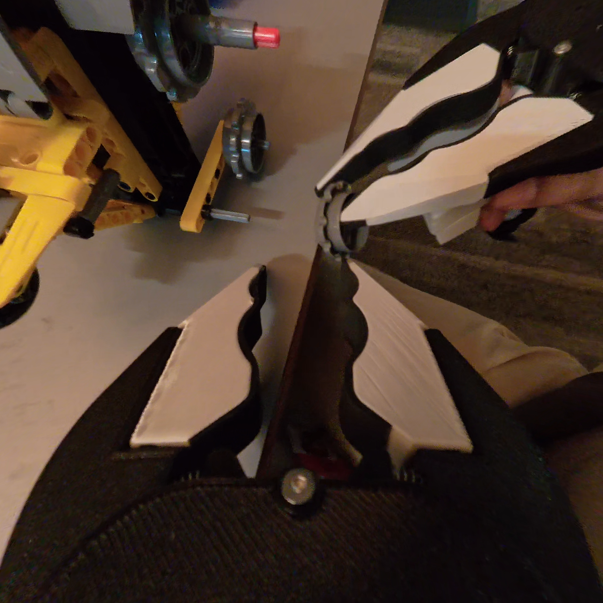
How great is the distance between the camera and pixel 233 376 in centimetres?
7.8

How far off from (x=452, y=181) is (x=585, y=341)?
3.499 ft

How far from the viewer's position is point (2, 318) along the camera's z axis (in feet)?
0.473

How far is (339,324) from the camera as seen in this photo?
162 mm

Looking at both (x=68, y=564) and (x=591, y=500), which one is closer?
(x=68, y=564)

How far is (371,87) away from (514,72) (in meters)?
1.372

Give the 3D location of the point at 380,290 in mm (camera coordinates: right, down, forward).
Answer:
(30, -4, 112)

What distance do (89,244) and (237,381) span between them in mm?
150

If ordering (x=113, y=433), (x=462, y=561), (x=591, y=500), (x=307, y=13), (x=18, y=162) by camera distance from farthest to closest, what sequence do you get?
(x=307, y=13), (x=591, y=500), (x=18, y=162), (x=113, y=433), (x=462, y=561)

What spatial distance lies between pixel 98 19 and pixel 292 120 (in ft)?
0.465

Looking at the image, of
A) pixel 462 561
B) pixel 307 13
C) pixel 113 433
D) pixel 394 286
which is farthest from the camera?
pixel 394 286

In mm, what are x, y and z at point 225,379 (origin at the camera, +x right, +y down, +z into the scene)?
(-19, 20, 77)

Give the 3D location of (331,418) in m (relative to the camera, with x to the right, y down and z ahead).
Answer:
(0.015, 0.056, 0.144)

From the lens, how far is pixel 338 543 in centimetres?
4.6

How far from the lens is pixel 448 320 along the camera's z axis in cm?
29.1

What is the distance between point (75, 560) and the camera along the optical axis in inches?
1.76

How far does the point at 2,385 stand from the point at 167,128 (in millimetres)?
144

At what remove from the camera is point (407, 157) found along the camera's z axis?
161 millimetres

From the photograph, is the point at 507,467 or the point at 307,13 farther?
the point at 307,13

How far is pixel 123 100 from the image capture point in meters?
0.111

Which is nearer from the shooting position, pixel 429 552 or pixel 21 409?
pixel 429 552

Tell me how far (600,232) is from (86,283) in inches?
54.76

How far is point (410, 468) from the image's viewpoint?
64 mm
